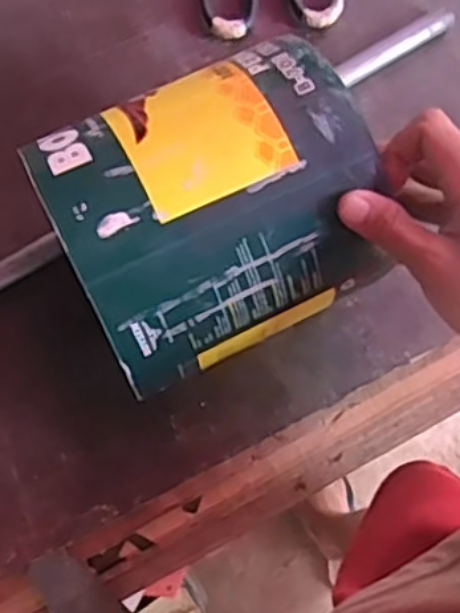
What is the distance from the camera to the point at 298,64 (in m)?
0.443

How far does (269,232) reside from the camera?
0.426m

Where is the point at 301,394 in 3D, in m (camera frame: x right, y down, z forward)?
(0.050, 0.062, 0.551)

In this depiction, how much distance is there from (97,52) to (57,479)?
0.321 m

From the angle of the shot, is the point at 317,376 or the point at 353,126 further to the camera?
the point at 317,376

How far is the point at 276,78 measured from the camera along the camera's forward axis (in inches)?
17.39

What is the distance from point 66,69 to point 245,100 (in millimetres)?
226

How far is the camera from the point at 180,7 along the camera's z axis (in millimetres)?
622

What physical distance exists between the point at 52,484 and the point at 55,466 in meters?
0.013

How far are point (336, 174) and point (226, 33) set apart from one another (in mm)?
239

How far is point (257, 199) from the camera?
422mm

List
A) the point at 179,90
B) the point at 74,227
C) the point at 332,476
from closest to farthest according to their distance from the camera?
the point at 74,227 < the point at 179,90 < the point at 332,476

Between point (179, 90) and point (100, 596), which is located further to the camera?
point (100, 596)

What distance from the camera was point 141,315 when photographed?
41.8cm

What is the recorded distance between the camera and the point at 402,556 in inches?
23.33

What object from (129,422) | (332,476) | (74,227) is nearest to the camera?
(74,227)

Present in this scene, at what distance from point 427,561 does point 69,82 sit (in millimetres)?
428

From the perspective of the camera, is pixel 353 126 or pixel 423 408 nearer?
pixel 353 126

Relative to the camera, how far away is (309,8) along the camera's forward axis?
614 millimetres

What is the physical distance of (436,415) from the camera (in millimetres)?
601

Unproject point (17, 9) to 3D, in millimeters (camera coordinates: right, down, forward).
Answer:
(-164, -228, 615)

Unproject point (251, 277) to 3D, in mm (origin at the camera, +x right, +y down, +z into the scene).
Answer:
(11, -15, 432)

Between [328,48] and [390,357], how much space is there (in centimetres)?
24.5
